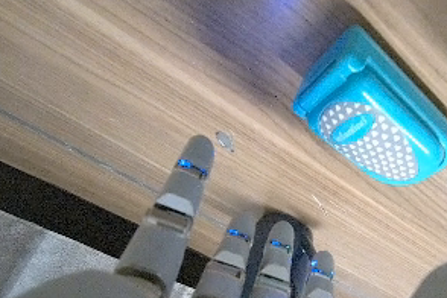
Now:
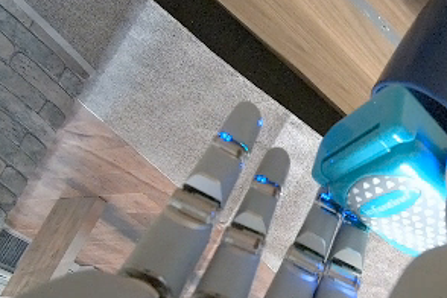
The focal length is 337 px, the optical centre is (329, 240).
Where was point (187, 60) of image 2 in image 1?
[87, 268]
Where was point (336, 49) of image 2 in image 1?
[211, 239]
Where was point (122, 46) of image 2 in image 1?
[23, 273]
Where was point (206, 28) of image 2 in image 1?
[102, 235]
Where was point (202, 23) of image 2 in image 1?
[99, 233]
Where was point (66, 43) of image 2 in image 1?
out of view
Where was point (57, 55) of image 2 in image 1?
out of view
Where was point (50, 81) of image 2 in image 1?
out of view
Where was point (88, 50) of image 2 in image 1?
out of view
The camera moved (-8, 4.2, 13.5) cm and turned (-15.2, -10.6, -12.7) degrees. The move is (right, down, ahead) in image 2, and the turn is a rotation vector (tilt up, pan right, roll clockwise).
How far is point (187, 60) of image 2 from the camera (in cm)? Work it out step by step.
Same point in image 1: (87, 268)
Lens distortion: small, but non-square pixels can throw off triangulation
Depth ≈ 47.4 cm
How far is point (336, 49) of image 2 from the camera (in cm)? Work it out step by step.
Same point in image 1: (211, 239)
Lens distortion: small, but non-square pixels can throw off triangulation
Depth ≈ 43.1 cm
